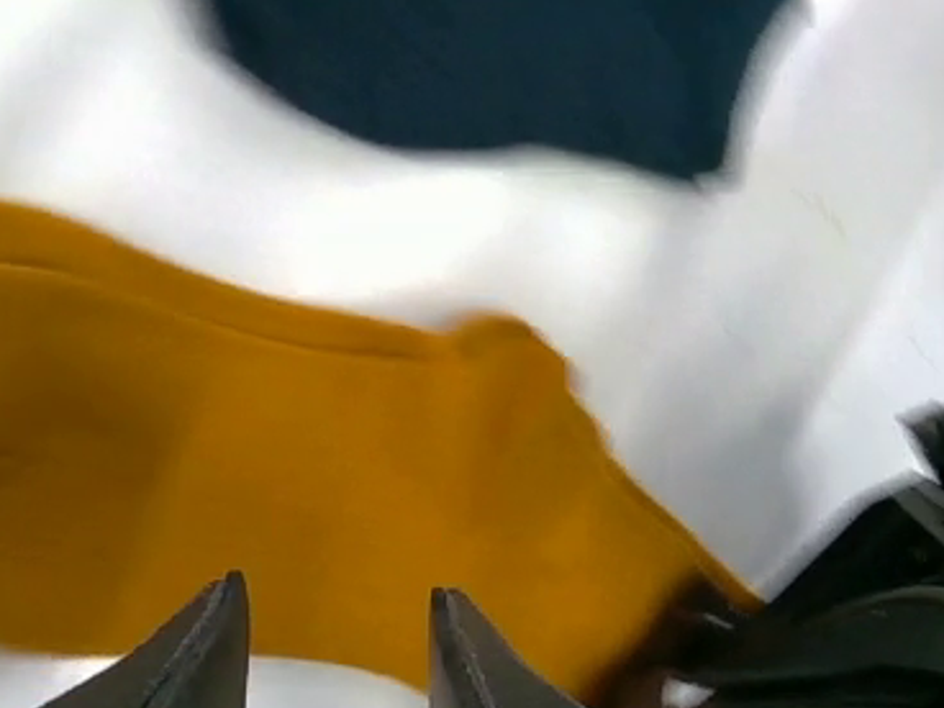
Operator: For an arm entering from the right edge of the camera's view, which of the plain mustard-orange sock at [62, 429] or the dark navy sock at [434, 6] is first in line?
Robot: the dark navy sock
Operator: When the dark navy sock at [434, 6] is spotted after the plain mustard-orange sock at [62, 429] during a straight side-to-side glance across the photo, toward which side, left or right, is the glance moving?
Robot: right
